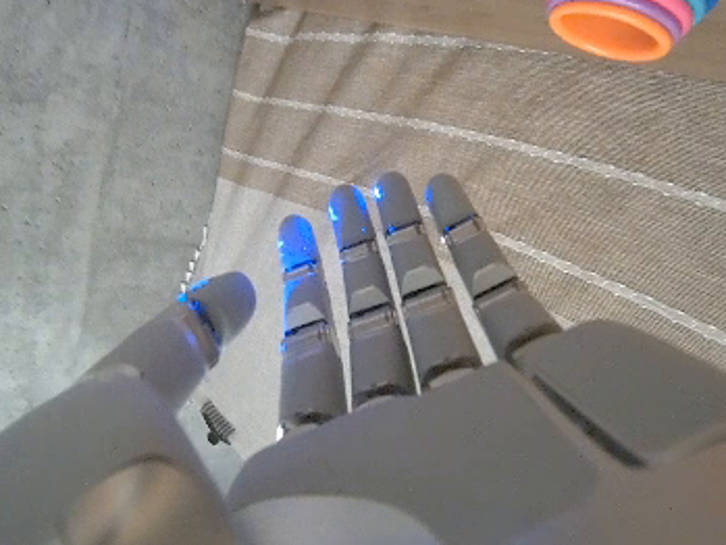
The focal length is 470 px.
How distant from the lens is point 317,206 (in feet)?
2.696

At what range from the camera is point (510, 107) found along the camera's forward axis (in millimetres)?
600

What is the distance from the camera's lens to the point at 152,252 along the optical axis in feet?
3.169

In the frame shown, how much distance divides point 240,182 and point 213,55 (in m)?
0.229

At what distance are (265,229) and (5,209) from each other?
0.426 m

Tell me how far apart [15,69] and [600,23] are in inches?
32.21

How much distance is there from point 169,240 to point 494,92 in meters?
0.708

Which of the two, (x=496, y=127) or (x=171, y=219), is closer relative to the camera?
(x=496, y=127)

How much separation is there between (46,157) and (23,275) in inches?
7.81

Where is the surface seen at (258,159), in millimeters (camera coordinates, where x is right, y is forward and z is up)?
(-207, 922, 205)

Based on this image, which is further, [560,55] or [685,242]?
[560,55]

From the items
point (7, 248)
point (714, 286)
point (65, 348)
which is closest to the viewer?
point (714, 286)

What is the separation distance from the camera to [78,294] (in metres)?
0.886

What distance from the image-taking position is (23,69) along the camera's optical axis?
712mm

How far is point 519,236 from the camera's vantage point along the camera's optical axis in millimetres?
594

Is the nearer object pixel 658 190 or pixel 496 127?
pixel 658 190

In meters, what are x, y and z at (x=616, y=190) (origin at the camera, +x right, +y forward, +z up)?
(0.279, 0.524, 0.083)

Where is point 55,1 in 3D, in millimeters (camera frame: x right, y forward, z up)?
(-472, 713, 381)

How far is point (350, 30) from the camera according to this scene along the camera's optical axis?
0.773 m

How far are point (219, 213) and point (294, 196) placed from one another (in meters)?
0.229

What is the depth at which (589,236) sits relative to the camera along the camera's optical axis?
1.775 feet

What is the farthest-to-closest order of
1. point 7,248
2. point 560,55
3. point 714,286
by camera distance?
1. point 7,248
2. point 560,55
3. point 714,286

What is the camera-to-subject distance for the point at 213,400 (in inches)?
39.50
